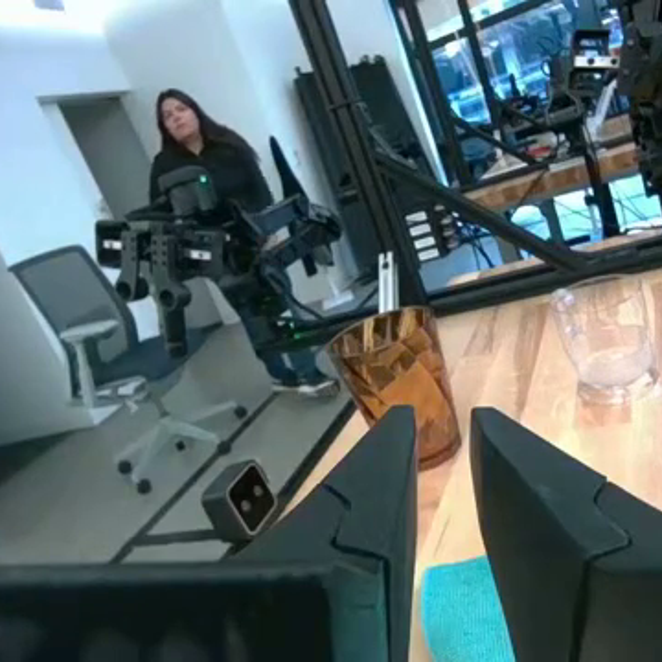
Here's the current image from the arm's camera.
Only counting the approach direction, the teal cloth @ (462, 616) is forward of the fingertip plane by 142 mm.
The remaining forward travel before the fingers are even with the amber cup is 326 mm.
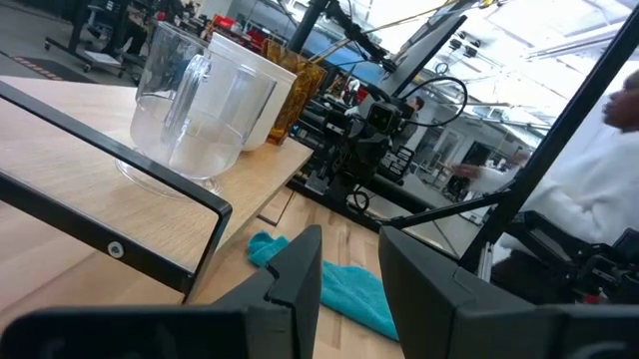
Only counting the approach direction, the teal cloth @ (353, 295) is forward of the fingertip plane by 280 mm.
